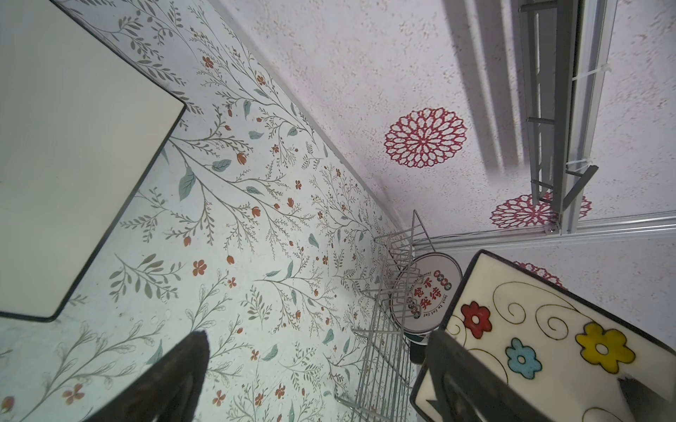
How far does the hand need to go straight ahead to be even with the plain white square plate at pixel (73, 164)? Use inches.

5.4 in.

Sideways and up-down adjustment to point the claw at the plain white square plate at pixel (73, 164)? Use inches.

8.1 in to the left, 1.2 in up.

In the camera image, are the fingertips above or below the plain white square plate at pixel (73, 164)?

Below.

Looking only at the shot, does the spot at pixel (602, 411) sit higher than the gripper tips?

No.

